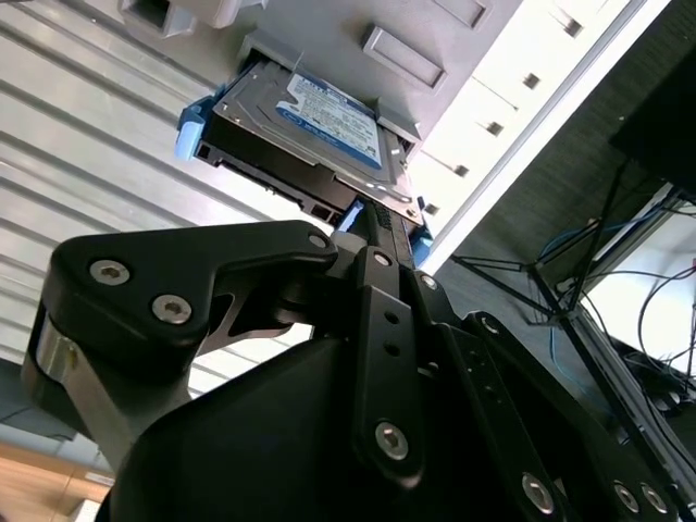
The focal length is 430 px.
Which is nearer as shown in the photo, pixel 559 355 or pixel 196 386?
pixel 196 386

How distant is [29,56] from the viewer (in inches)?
11.61

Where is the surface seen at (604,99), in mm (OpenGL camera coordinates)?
(665, 411, -1101)

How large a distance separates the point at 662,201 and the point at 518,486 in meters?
1.19

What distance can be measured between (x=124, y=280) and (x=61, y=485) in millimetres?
919

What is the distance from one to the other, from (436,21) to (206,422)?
0.947ft

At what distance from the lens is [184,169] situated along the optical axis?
1.117ft

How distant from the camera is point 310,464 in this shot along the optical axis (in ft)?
0.21

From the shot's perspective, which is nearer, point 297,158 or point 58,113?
point 297,158

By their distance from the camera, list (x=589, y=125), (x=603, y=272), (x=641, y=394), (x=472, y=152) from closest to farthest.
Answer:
(x=472, y=152), (x=641, y=394), (x=589, y=125), (x=603, y=272)

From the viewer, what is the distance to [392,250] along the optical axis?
133 mm

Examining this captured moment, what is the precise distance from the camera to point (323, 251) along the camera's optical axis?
11.1cm

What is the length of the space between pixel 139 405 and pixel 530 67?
324mm

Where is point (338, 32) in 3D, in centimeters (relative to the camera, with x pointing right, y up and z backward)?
(-0.5, 14.9, -28.1)

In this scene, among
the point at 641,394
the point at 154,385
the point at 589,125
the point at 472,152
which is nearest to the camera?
the point at 154,385

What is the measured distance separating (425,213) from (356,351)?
0.969ft

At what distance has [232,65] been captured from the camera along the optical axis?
0.30 metres

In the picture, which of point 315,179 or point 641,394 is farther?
point 641,394

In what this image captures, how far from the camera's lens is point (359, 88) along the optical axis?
299 millimetres

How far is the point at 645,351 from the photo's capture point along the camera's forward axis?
140.0 cm

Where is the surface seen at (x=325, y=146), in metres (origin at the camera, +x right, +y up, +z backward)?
(-0.010, 0.051, -0.195)

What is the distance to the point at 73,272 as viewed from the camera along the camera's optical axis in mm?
71

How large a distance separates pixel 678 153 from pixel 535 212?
0.38 metres
